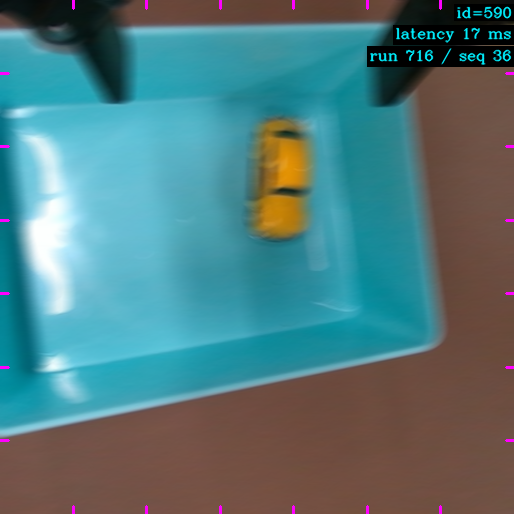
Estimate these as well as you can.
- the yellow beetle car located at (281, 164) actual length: 10.8 centimetres
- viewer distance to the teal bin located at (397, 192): 32.5 centimetres
